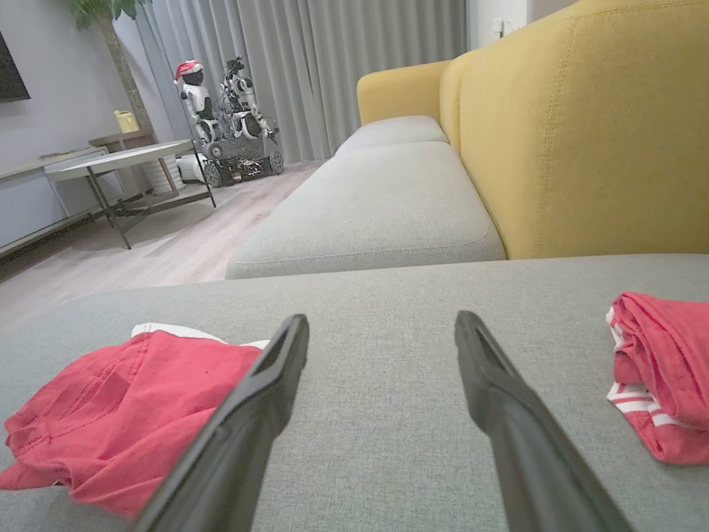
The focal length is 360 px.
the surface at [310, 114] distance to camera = 12 ft
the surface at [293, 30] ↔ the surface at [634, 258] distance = 12 ft
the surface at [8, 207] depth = 7 ft
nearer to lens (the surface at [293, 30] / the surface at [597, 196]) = the surface at [597, 196]
